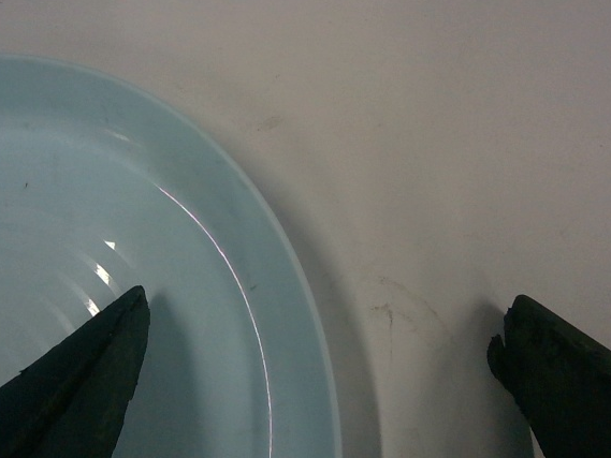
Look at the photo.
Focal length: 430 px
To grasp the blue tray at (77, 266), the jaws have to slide left.
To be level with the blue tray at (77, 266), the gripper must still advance 0.008 meters.
